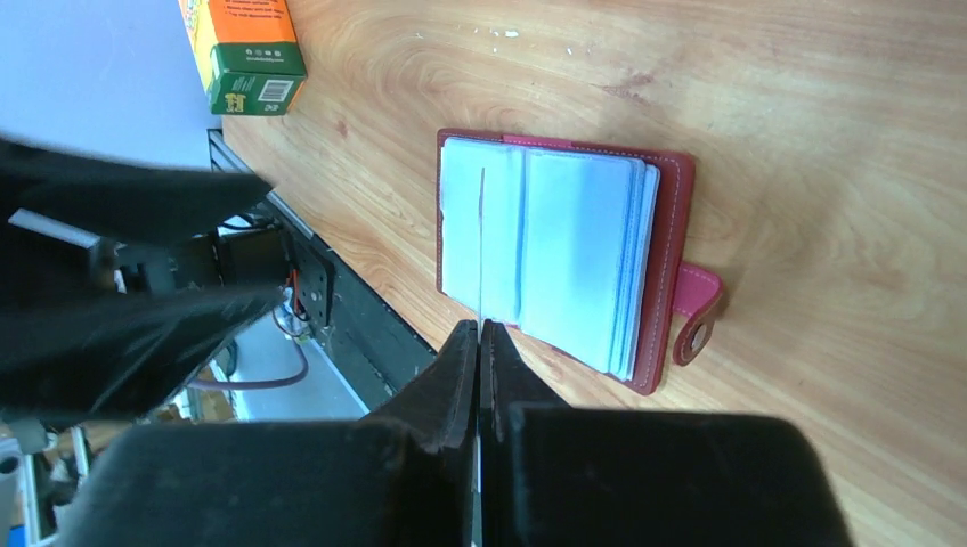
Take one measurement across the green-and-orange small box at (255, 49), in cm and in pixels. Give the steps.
Actual size ≈ 9.0 cm
Edge pixels: (197, 66), (296, 38)
Size in pixels = sqrt((296 - 197)^2 + (66 - 38)^2) = 103 px
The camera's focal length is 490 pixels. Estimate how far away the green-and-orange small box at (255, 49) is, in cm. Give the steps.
Depth = focal length * actual size / size in pixels = 490 * 9.0 / 103 = 42.8 cm
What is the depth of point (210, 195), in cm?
20.0
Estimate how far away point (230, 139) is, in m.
0.632
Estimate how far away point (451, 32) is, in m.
0.269
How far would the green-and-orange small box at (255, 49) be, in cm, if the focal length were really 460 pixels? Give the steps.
Depth = focal length * actual size / size in pixels = 460 * 9.0 / 103 = 40.2 cm
